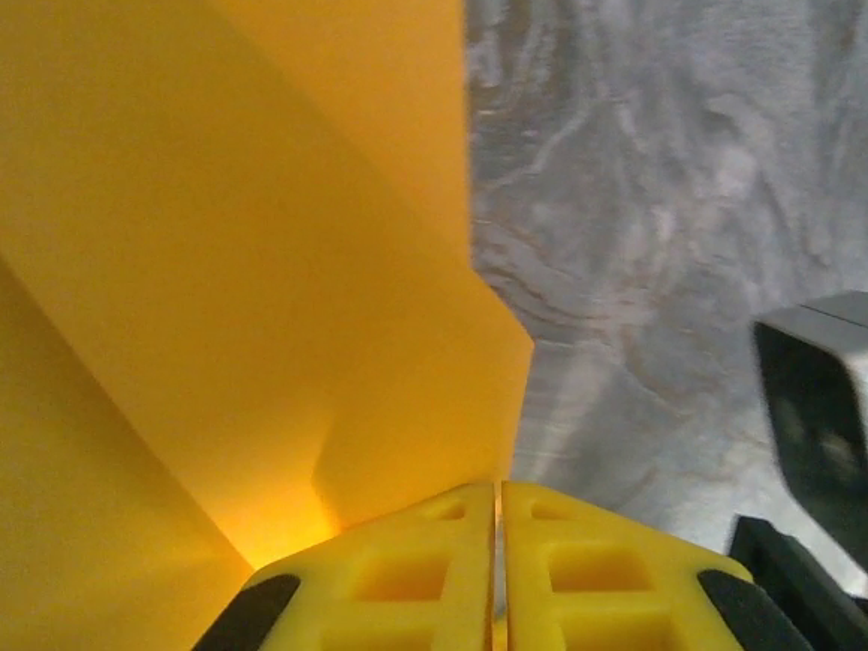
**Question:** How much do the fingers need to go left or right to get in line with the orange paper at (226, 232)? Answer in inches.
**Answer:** left by 1.3 in

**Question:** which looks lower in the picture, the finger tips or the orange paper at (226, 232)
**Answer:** the finger tips

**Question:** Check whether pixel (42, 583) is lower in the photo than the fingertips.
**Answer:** yes

